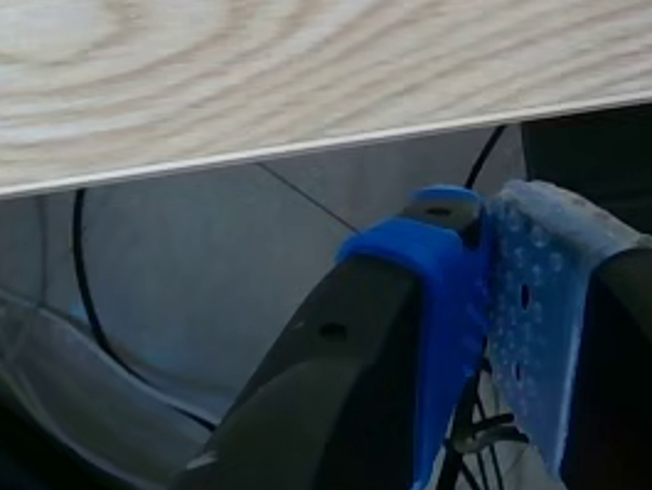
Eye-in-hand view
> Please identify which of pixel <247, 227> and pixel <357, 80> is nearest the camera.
Pixel <357, 80>
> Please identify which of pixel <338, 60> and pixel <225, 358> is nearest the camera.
Pixel <338, 60>
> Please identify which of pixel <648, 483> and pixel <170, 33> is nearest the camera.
Pixel <648, 483>
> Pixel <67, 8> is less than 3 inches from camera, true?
No
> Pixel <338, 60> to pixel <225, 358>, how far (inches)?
31.2 inches
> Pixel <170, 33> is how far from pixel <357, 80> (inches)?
1.3 inches
